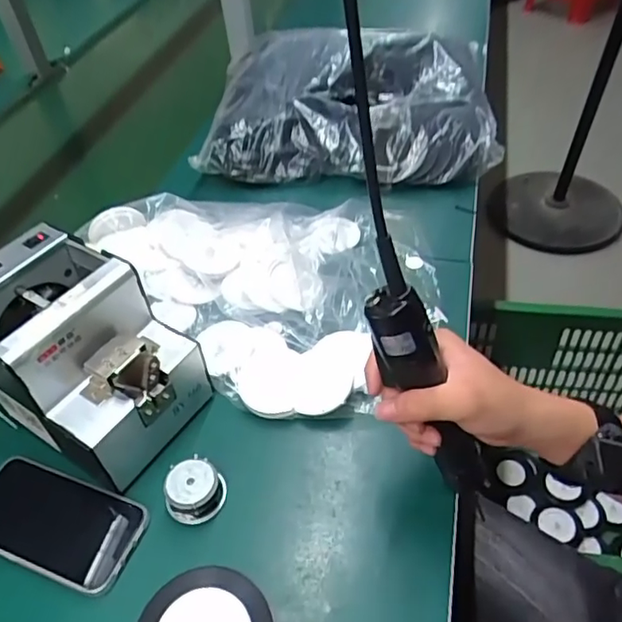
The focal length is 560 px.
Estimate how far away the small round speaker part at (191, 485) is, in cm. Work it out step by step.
Endpoints: (195, 454), (195, 524)
Actual size ≈ 5.8 cm
Size in pixels = 524 - 454 = 70 px
Distance from the camera = focal length * actual size / size in pixels = 560 * 5.8 / 70 = 46.4 cm
